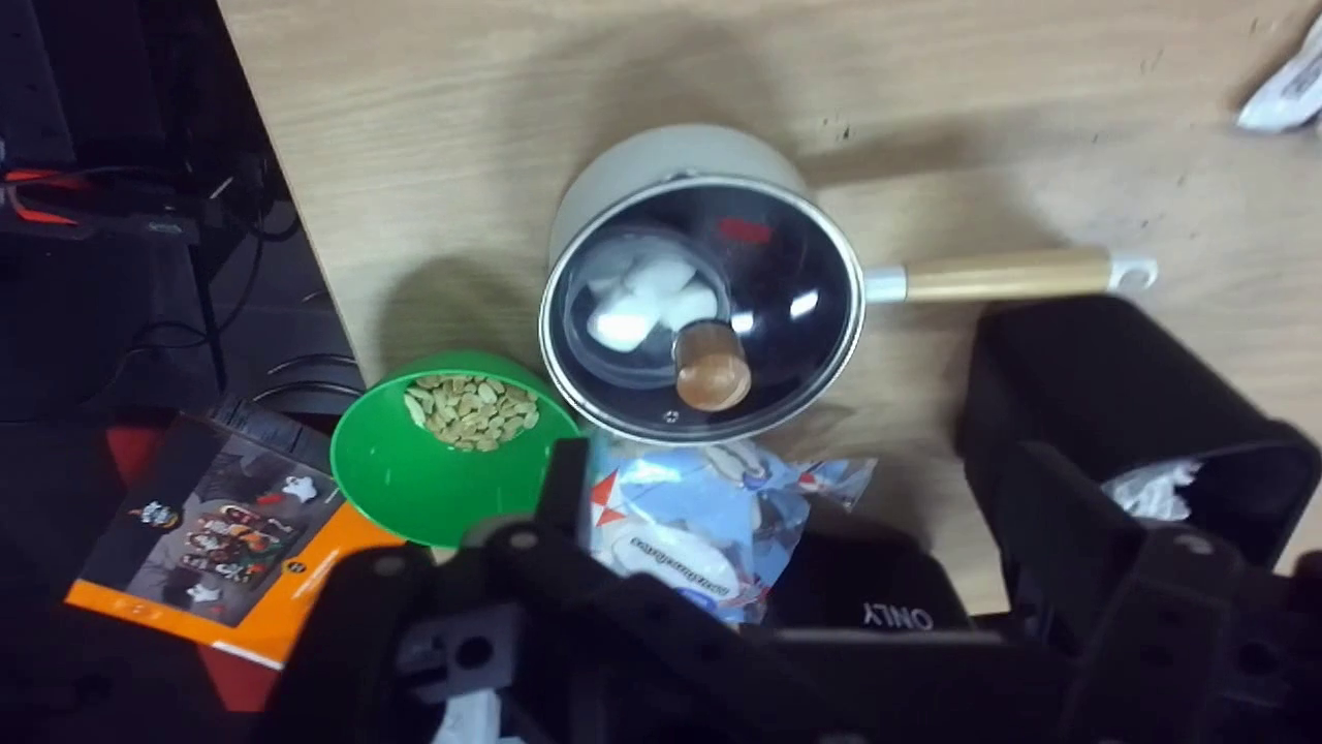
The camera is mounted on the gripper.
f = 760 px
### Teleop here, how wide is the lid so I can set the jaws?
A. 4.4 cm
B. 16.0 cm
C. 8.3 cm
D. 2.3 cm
B

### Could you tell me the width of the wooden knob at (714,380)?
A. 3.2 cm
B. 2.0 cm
A

